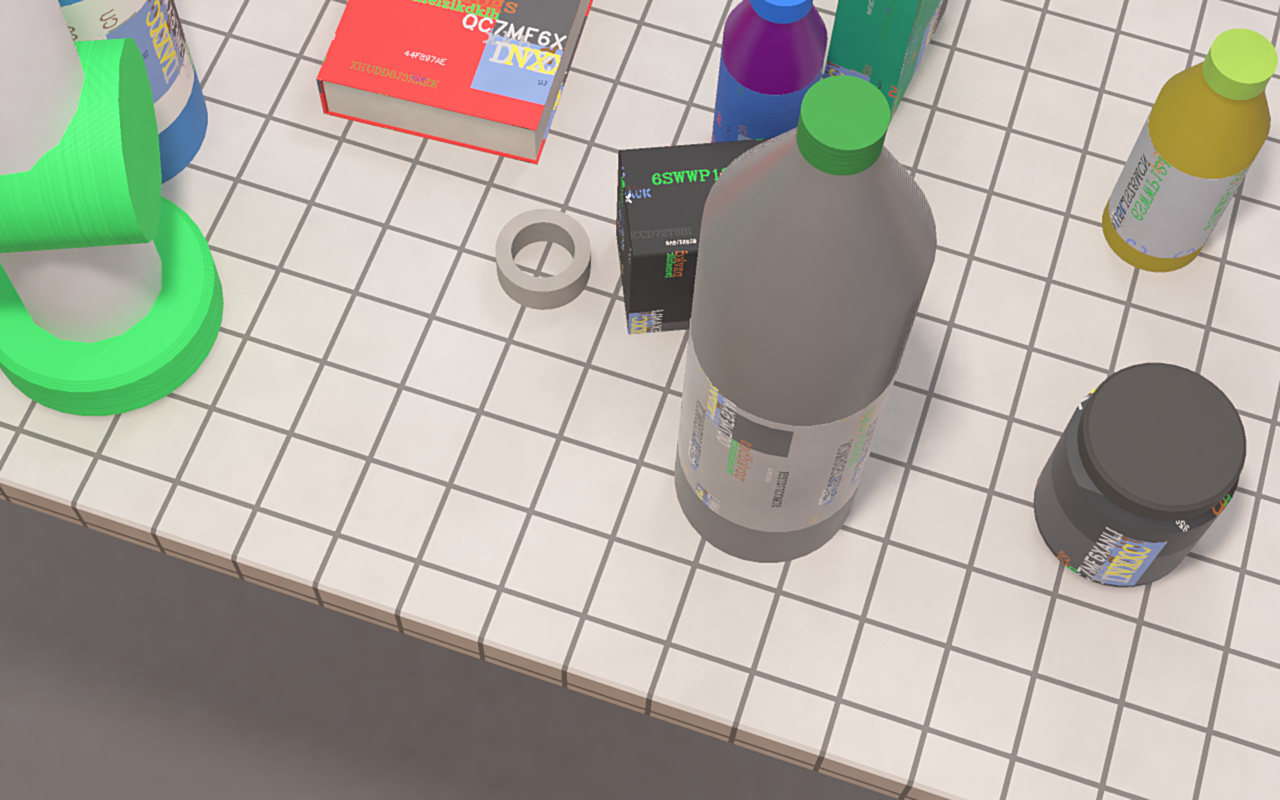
The bottle @ x=798, y=326 — depth? Answer in a sentence. In camera coordinates, the bottle @ x=798, y=326 has a depth of 684 mm.
Depth reading at the jar @ x=1139, y=474? Answer in a sentence. The depth of the jar @ x=1139, y=474 is 817 mm.
Quick one: the spot at x=1190, y=440 or the spot at x=885, y=335, which is farther out from the camera? Answer in a sentence. Comparing the spot at x=1190, y=440 and the spot at x=885, y=335, the more distant object is the spot at x=1190, y=440.
